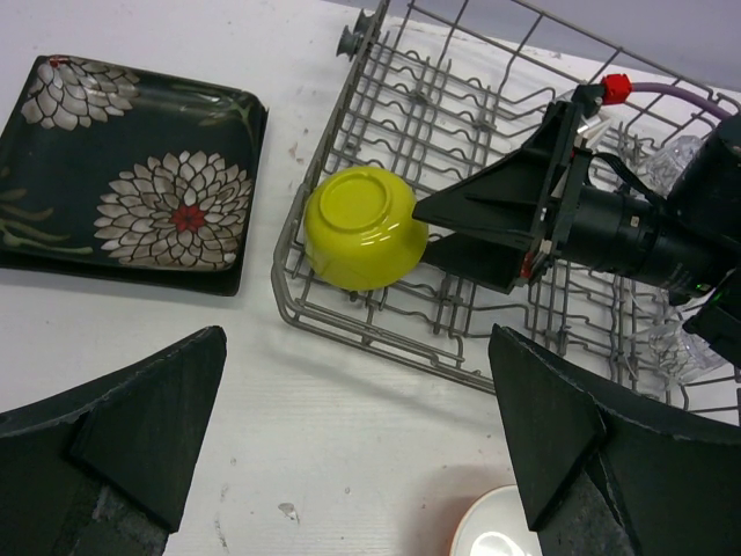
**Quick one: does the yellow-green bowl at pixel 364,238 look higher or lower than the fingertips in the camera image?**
The yellow-green bowl at pixel 364,238 is higher in the camera image.

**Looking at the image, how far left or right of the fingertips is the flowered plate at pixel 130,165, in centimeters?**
Close to 20.8 cm left.

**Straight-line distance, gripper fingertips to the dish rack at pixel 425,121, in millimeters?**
About 425 mm.

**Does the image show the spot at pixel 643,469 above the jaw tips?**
No.

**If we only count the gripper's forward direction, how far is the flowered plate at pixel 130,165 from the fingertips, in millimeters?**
260 mm more.

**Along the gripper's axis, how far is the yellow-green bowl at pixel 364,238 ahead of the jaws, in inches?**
Something like 7.0 in.

